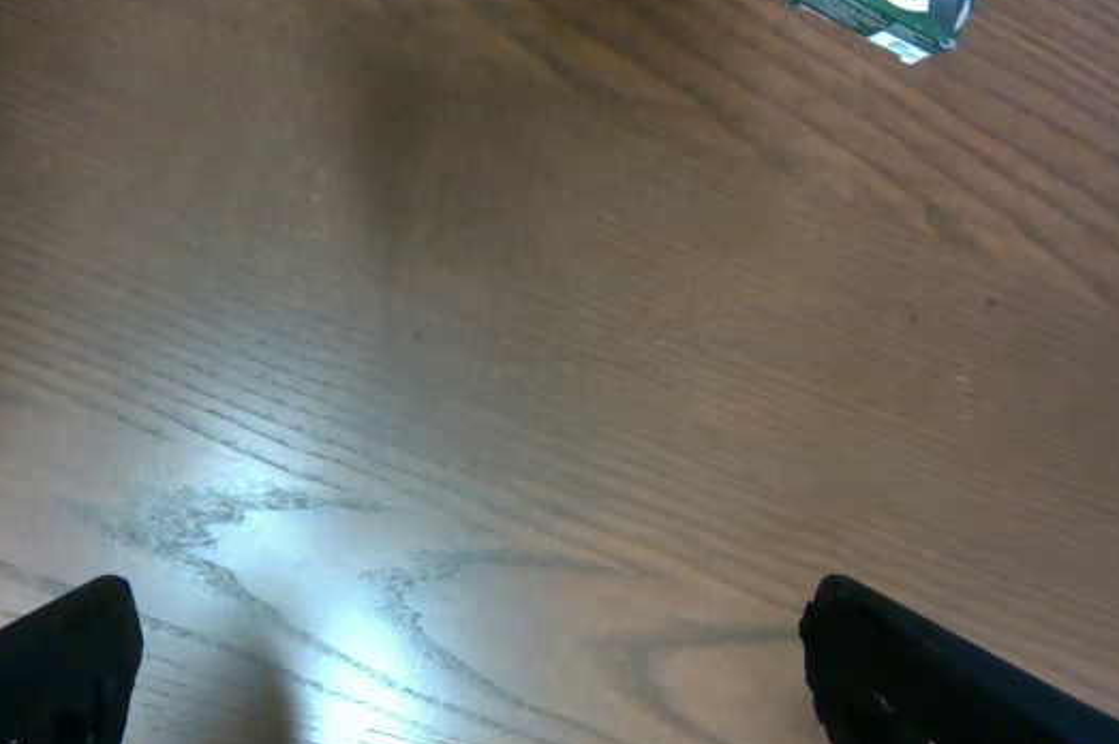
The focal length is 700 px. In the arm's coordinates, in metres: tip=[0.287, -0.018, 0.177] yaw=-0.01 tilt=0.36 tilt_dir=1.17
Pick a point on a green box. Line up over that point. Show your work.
Green box: at (910, 18)
Spot straight below the gripper: (394, 399)
Gap right in the picture ≈ 0.192 m
Gap up in the picture ≈ 0.147 m
Picture right, in the arm's axes = (cos(yaw), sin(yaw)) = (cos(-0.01), sin(-0.01)) = (1.000, -0.010)
Picture up, in the arm's axes = (-sin(yaw), cos(yaw)) = (0.010, 1.000)
Move = gap right · picture right + gap up · picture up = 0.192 · (1.000, -0.010) + 0.147 · (0.010, 1.000) = (0.193, 0.145) m
Goal = tip + move = (0.287, -0.018) + (0.193, 0.145) = (0.480, 0.127) m
Length of the move = √(0.193² + 0.145²) = 0.241 m
Already lined up (within 0.02 m)? 0.241 ≥ 0.02, so no
